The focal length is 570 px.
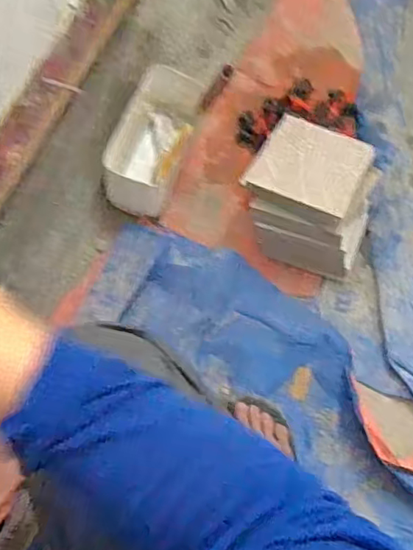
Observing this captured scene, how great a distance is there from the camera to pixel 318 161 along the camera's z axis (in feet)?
2.778

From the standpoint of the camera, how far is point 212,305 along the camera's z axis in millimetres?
923

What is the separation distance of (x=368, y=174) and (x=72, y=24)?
43.9 cm

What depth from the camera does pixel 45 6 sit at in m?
0.664

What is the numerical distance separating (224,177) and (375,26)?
46.0 cm

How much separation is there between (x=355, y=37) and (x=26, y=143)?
2.406 feet

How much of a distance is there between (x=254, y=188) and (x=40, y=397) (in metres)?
0.593

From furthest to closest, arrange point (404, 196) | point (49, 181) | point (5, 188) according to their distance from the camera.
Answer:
point (404, 196) → point (49, 181) → point (5, 188)

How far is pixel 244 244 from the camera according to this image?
101.5 cm

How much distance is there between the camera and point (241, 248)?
3.326ft

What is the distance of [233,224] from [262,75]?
316mm

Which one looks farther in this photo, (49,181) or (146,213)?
(146,213)

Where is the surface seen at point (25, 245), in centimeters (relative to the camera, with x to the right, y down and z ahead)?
(-23.7, -3.8, 83.1)

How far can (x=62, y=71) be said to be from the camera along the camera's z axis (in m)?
0.736

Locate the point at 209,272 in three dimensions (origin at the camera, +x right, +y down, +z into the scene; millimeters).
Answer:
(11, -2, 933)

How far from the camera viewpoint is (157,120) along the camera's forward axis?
3.496ft

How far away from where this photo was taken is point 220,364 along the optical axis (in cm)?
90.7

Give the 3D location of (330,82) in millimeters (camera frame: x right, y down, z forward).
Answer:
(254, -382, 1129)

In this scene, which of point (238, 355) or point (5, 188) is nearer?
point (5, 188)

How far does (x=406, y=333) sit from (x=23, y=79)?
0.636 metres

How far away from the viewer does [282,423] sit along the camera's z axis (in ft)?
2.803

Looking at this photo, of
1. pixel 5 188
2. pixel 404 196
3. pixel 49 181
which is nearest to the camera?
pixel 5 188
